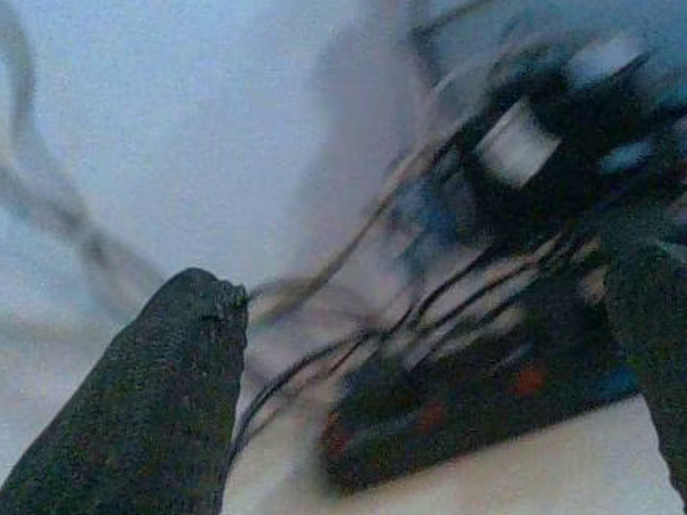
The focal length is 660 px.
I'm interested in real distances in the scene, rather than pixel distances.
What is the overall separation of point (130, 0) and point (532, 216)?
0.313 m

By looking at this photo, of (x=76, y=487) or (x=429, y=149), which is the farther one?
(x=429, y=149)

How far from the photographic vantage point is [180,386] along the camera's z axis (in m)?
0.078

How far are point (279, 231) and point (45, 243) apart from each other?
16.2 centimetres

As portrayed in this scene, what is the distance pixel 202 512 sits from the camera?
0.269 feet

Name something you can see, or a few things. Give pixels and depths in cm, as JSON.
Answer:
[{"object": "black power strip", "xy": [474, 397], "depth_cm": 31.2}]

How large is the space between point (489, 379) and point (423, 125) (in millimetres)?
329

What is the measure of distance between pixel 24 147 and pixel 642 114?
15.18 inches

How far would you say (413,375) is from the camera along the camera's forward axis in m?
0.336

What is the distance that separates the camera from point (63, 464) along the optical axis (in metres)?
0.065

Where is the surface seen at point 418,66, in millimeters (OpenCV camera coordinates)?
(70, -177, 594)

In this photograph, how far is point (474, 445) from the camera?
0.313m

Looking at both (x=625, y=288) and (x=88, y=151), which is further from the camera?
(x=88, y=151)

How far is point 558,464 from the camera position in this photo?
28.3 cm

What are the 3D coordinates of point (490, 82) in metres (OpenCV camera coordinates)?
(0.135, -0.161, 0.583)

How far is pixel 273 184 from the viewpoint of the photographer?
477 mm

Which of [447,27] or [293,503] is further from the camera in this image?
[447,27]

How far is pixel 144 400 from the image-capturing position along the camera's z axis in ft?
0.235
